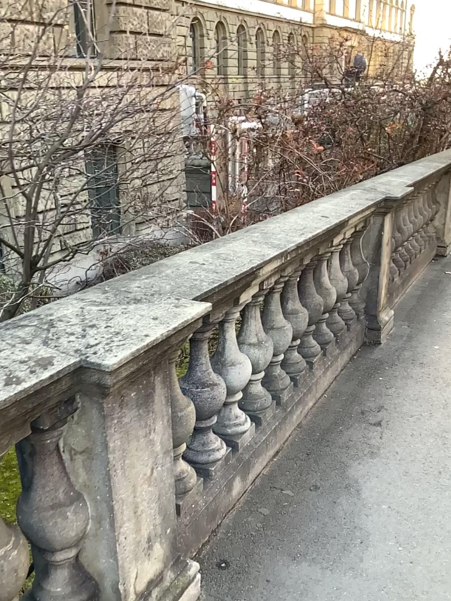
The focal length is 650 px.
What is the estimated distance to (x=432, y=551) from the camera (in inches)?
95.3

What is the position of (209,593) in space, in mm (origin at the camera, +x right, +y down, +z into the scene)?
(-54, 1006, 2184)

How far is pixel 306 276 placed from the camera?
135 inches

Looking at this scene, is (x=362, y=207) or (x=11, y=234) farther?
(x=362, y=207)

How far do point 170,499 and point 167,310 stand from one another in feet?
2.12

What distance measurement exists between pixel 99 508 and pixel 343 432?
1852mm

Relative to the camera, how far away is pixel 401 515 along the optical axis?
2.64 metres

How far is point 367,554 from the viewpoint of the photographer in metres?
2.40

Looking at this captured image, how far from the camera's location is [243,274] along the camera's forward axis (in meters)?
2.32

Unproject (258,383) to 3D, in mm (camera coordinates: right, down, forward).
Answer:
(150, 380, 2937)

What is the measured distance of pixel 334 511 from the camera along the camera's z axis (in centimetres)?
265

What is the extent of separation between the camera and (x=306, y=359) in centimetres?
354

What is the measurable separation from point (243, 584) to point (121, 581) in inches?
22.9

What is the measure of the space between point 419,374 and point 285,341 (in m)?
1.28

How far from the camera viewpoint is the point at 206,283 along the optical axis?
207cm

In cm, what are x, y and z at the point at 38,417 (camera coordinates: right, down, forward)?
(-45, 28, 154)

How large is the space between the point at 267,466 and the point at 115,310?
1496 millimetres

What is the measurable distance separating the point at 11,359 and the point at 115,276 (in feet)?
2.42

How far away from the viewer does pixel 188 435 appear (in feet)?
8.11
